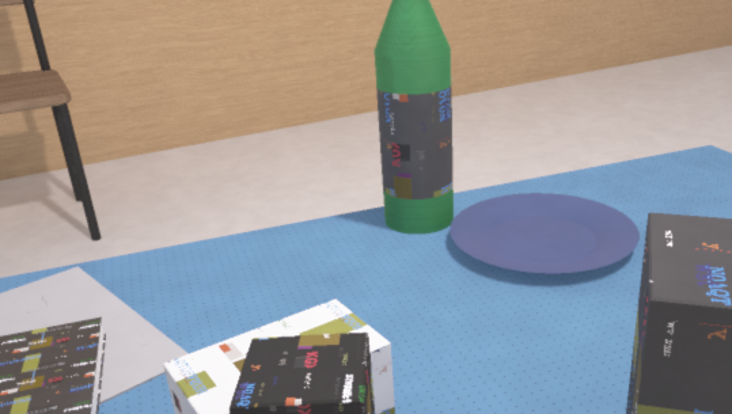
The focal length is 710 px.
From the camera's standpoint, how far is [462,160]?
2.763 meters

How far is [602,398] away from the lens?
18.91 inches

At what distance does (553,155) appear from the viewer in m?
2.757

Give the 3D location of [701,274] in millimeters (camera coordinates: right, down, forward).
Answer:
(111, 22, 224)

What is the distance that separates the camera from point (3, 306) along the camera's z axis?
0.666 m

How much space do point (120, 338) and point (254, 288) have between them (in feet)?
0.400

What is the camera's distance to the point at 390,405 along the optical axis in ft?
1.566

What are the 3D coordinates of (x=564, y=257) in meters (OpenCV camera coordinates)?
(0.191, 0.048, 0.668)

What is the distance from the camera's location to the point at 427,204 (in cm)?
73.4

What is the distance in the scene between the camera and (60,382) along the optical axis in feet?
1.713

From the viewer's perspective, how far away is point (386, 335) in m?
0.575
